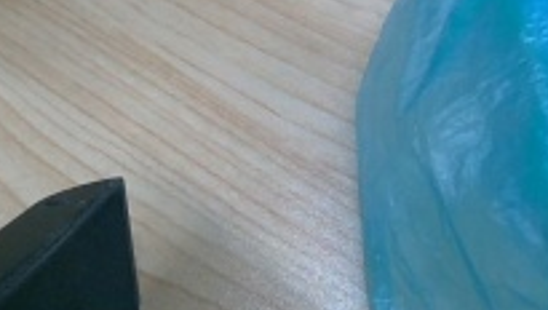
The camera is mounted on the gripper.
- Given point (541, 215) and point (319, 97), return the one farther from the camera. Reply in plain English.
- In this photo, of point (541, 215) and point (319, 97), the more distant one is point (319, 97).
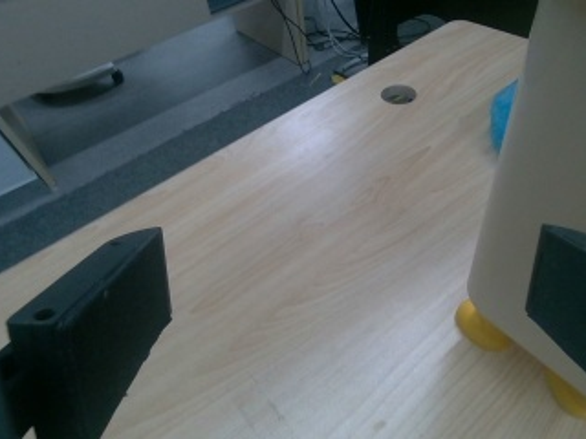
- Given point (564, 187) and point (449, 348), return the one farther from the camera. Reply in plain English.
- In this photo, of point (564, 187) and point (449, 348), the more distant one is point (449, 348).
